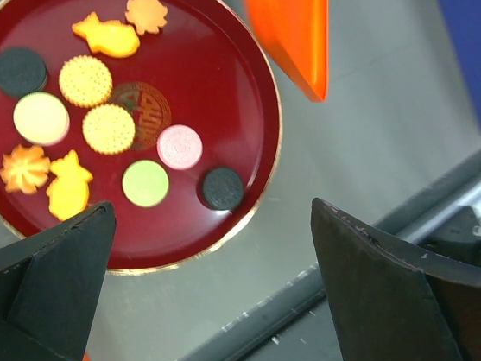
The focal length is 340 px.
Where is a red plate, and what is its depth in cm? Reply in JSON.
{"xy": [199, 74], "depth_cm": 36.5}
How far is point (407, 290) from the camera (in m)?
0.075
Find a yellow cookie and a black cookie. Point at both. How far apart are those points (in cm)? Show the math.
Yellow cookie: pixel (85, 76), depth ≈ 31.9 cm
Black cookie: pixel (19, 72), depth ≈ 30.3 cm
Difference in the image plane ≈ 5.4 cm
Depth difference = 31.9 − 30.3 = 1.6 cm
Distance = √(difference in the image plane² + depth difference²) = √(5.4² + 1.6²) = 5.6 cm
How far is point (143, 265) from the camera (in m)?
0.312
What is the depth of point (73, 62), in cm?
31.8
